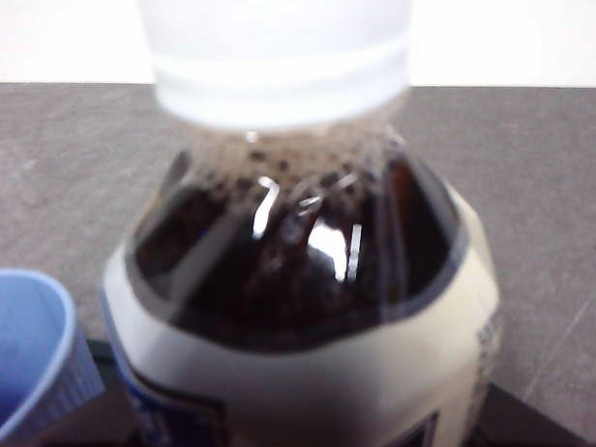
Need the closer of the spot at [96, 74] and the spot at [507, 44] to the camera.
spot at [507, 44]
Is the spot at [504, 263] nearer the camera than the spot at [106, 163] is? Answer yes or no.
yes
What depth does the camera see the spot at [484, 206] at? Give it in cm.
34.8
